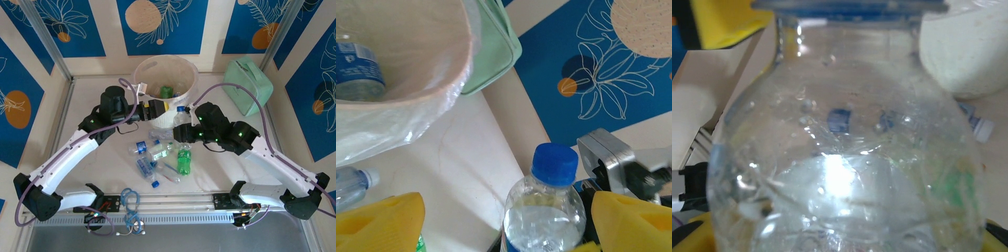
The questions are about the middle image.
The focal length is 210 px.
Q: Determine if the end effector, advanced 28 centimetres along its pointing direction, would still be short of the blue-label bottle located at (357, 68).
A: No.
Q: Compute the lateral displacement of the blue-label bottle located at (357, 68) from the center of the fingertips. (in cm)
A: 16.0 centimetres left to line up with the blue-label bottle located at (357, 68).
